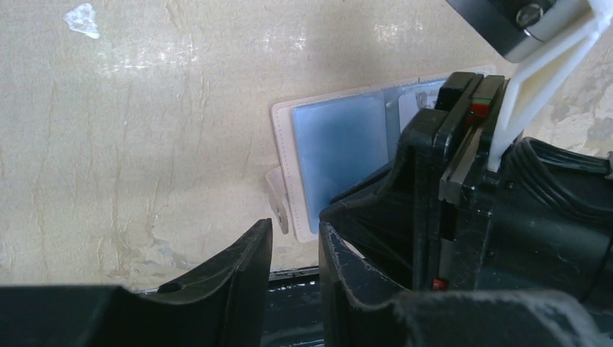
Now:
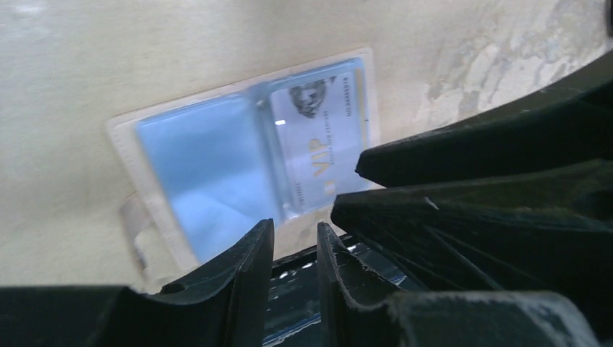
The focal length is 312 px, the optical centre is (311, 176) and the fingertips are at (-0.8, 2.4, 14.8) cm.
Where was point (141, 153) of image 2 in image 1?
[291, 134]
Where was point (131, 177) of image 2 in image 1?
[280, 152]
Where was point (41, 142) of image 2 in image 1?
[228, 116]
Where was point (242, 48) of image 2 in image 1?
[381, 58]
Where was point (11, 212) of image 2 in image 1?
[197, 165]
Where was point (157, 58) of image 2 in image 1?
[317, 61]
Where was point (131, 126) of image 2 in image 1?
[289, 111]
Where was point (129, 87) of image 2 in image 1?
[293, 81]
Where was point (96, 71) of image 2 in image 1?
[274, 67]
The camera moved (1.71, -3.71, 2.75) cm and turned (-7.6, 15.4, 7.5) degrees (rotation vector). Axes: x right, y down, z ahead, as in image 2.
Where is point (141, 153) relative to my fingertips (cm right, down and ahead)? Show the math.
Match in image 1: (291, 134)
Lens distortion: small
Without the rotation = (291, 134) rotated by (7.6, -15.4, -7.5) degrees = (193, 96)
Disparity in y = 96 - 153 = -57 px
Pixels from centre = 96 - 176 = -80 px
Depth = (focal length × move down - pixels from centre × move ahead) / disparity = (312 × (-3.71) - (-80) × 2.75) / (-57) = (-1157.52 - (-220)) / (-57) = -937.52 / (-57) = 16.4 cm
Right of the camera = (x - centre x) × depth / focal length = (141 - 311) × 16.4 / 312 = -8.9 cm
Down from the camera = (y - centre y) × depth / focal length = (153 - 176) × 16.4 / 312 = -1.2 cm
From the fingertips = (right, down, depth) - fingertips = (-8.9, -1.2, 16.4) - (-0.8, 2.4, 14.8) = (-8.1, -3.6, 1.6) cm
Between the fingers? no
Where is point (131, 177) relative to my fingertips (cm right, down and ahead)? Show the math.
Match in image 1: (280, 152)
Lens distortion: small
Without the rotation = (280, 152) rotated by (7.6, -15.4, -7.5) degrees = (183, 117)
Disparity in y = 117 - 177 = -60 px
Pixels from centre = 117 - 176 = -59 px
Depth = (focal length × move down - pixels from centre × move ahead) / disparity = (312 × (-3.71) - (-59) × 2.75) / (-60) = (-1157.52 - (-162.25)) / (-60) = -995.27 / (-60) = 16.6 cm
Right of the camera = (x - centre x) × depth / focal length = (131 - 311) × 16.6 / 312 = -9.6 cm
Down from the camera = (y - centre y) × depth / focal length = (177 - 176) × 16.6 / 312 = 0.1 cm
From the fingertips = (right, down, depth) - fingertips = (-9.6, 0.1, 16.6) - (-0.8, 2.4, 14.8) = (-8.8, -2.3, 1.8) cm
Between the fingers? no
